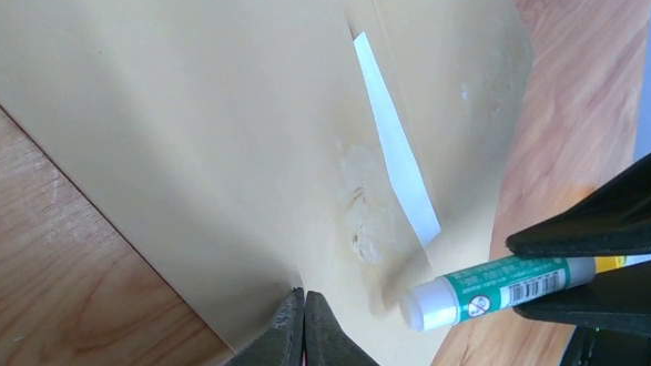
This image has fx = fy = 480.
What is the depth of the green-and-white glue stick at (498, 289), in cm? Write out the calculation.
Real size ≈ 1.8 cm
Edges: (490, 262), (504, 307)
Apparent size = √((504 - 490)² + (307 - 262)²) = 47 px
Distance from the camera = focal length × real size / apparent size = 480 × 1.8 / 47 = 18.4 cm
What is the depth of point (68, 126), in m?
0.093
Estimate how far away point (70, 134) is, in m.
0.093
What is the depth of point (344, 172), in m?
0.160
